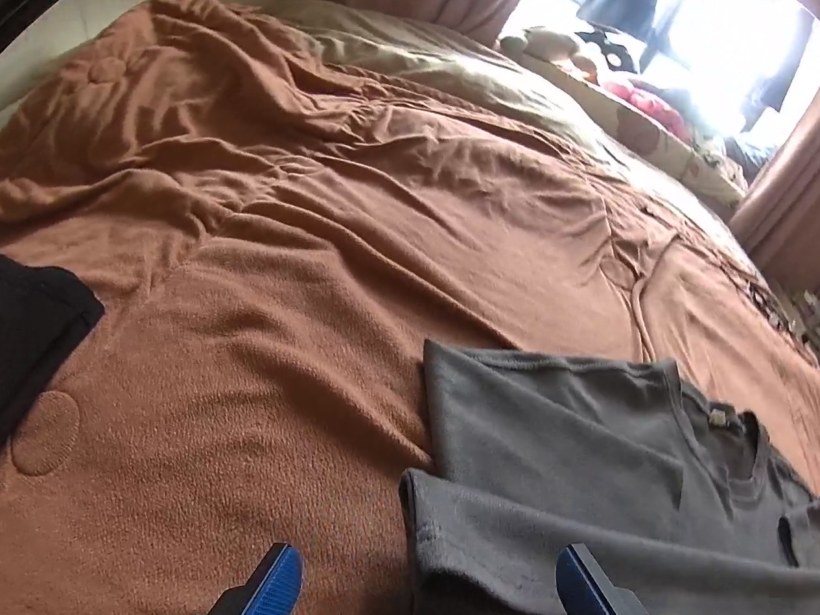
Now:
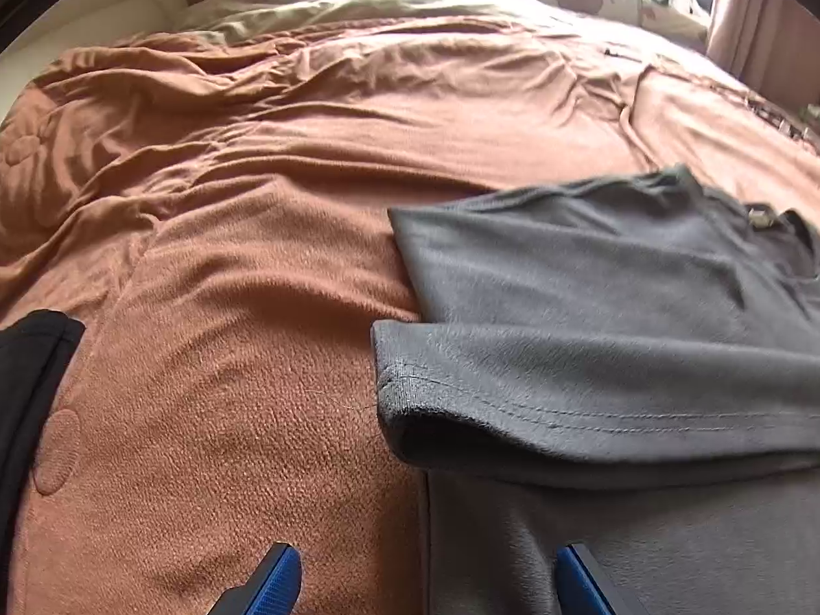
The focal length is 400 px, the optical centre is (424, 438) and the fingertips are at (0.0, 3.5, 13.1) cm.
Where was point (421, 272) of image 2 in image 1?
[441, 419]
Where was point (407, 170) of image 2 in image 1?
[447, 296]
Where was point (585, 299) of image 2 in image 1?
[558, 477]
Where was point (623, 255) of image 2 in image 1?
[598, 443]
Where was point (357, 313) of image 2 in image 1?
[380, 437]
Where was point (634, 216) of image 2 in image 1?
[617, 404]
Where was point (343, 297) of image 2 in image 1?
[373, 418]
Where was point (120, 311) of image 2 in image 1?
[146, 316]
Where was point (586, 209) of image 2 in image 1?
[581, 388]
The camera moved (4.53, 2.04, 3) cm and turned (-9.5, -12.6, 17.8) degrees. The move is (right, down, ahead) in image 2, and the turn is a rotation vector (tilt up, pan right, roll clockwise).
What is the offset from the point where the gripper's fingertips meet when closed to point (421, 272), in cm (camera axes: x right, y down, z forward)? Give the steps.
Same point in image 1: (441, 419)
Lens distortion: small
Without the rotation = (441, 419) rotated by (9.5, 12.6, -17.8) degrees = (514, 332)
Shift in x = 514 - 421 = 93 px
Pixels from centre = 514 - 424 = 90 px
Depth = (focal length * move right - pixels from centre * move ahead) / shift = (400 * 4.53 - 90 * 3) / 93 = (1812 - 270) / 93 = 1542 / 93 = 16.6 cm
Right of the camera: about -0.1 cm
Down from the camera: about -7.3 cm
From the fingertips = (right, down, depth) - fingertips = (-0.1, -7.3, 16.6) - (0.0, 3.5, 13.1) = (-0.1, -10.8, 3.5) cm
Would the fingertips close on that exact spot? no
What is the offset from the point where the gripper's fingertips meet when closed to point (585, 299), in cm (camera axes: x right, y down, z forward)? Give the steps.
Same point in image 1: (558, 477)
Lens distortion: too large to triangulate
Depth: about 16.3 cm
Right of the camera: about 7.3 cm
Down from the camera: about -6.3 cm
From the fingertips = (right, down, depth) - fingertips = (7.3, -6.3, 16.3) - (0.0, 3.5, 13.1) = (7.3, -9.8, 3.2) cm
Would the fingertips close on that exact spot? no
